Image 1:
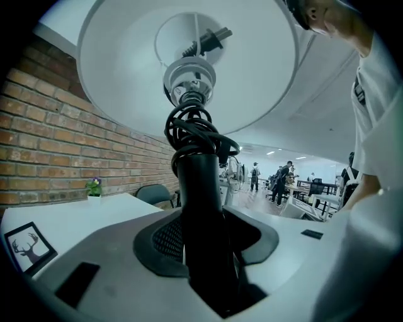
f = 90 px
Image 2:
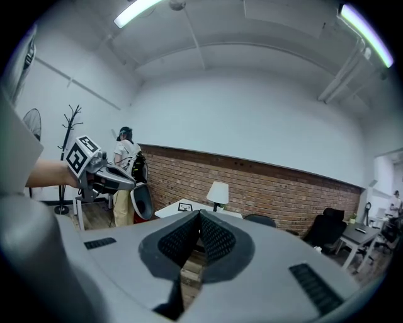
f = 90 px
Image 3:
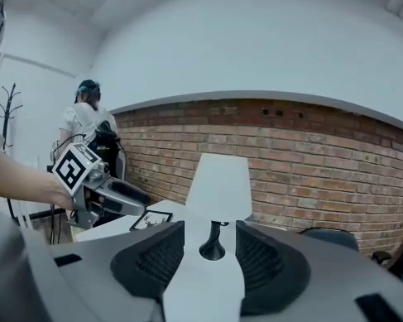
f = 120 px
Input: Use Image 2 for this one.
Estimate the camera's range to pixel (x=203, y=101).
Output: About 1.27 metres.
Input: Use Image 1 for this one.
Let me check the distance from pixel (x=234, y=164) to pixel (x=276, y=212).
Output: About 2.23 metres.
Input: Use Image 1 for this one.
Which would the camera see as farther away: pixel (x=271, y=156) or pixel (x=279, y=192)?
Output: Pixel (x=271, y=156).
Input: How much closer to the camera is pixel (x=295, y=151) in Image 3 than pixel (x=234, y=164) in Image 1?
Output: 1.19 metres.
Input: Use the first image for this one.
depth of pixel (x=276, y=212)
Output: About 2.22 metres.
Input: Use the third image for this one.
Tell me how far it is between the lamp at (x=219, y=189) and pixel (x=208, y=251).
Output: About 0.26 metres.
